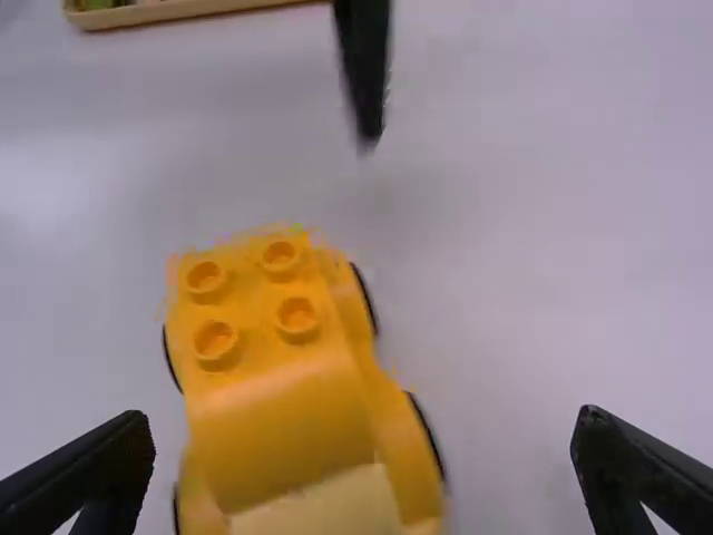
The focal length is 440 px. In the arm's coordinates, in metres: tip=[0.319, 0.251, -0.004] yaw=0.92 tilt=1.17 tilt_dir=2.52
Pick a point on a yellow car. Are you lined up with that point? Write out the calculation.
Yellow car: pixel (295, 380)
Spot straight below the gripper: (361, 432)
Error right in the image ≈ -0.011 m
Error up in the image ≈ 0.003 m
Image right, in the arm's axes = (cos(yaw), sin(yaw)) = (cos(0.92), sin(0.92)) = (0.606, 0.796)
Image up, in the arm's axes = (-sin(yaw), cos(yaw)) = (-0.796, 0.606)
Move = error right · image right + error up · image up = -0.011 · (0.606, 0.796) + 0.003 · (-0.796, 0.606) = (-0.009, -0.007) m
Target = tip + move = (0.319, 0.251) + (-0.009, -0.007) = (0.310, 0.244) m
Distance to move = √((-0.009)² + (-0.007)²) = 0.011 m
Lined up (within 0.02 m)? 0.011 < 0.02, so yes
